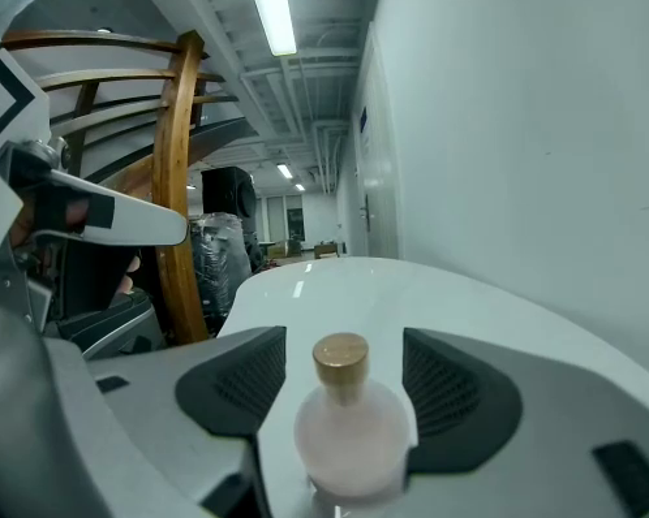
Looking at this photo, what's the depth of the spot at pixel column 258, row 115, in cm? 191.5 cm.
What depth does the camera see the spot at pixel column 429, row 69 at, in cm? 39.0 cm.
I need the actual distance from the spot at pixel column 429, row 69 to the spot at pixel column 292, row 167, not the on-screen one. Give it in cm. 320.6 cm.
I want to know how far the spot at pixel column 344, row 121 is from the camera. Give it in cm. 204.9 cm.
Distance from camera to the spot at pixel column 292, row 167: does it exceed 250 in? No.
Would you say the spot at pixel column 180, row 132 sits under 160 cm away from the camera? Yes.
